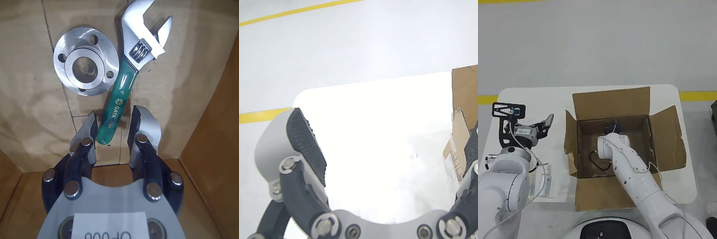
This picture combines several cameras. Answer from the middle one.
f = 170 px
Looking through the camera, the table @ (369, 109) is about two feet away.
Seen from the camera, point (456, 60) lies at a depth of four feet.
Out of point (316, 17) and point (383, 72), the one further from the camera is point (316, 17).
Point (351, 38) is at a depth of five feet.
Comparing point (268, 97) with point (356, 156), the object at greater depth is point (268, 97).
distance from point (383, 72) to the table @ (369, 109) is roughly three feet
